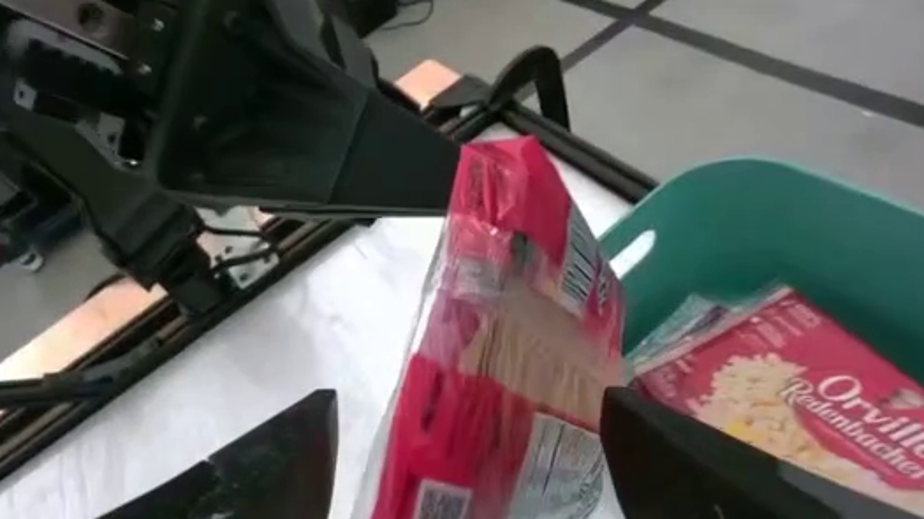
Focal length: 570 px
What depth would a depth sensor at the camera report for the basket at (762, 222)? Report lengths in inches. 13.6 inches
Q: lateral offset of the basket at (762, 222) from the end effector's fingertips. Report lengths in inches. right by 8.0 inches
